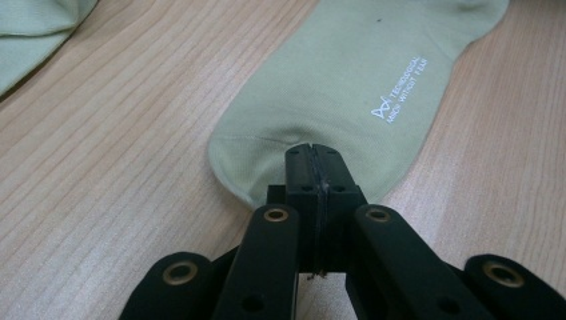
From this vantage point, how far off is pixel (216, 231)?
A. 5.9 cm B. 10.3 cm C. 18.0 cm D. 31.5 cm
B.

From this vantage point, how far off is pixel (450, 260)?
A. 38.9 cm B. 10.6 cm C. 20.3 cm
B.

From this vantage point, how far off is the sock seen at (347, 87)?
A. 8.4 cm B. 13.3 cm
B.

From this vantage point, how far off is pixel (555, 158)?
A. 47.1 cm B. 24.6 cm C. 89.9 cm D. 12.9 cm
D.

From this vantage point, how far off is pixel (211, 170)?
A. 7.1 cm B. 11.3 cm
B.

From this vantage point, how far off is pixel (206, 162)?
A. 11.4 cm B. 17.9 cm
A.

